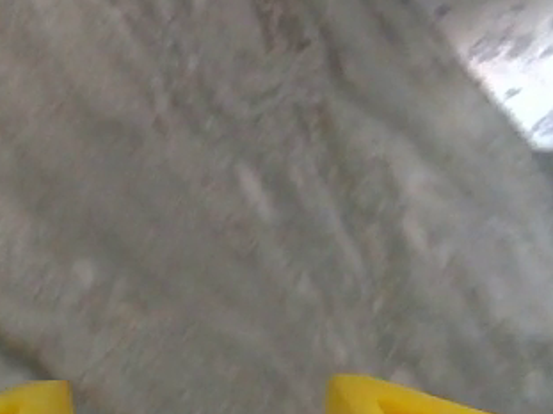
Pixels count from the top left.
true distance the spot at <255, 148> to the spot at <102, 308> ... 13.1 centimeters
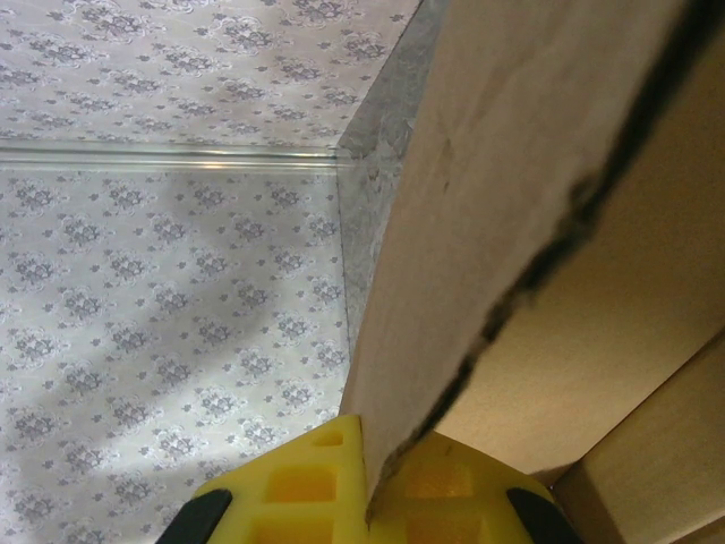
true distance the spot at <212, 222> to the spot at <82, 124> ... 23.1 centimeters
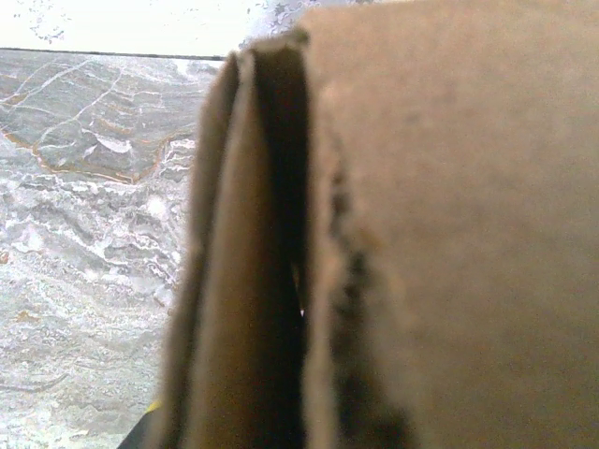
true distance the spot at <35, 169> to the spot at <20, 90> ... 8.0 centimeters
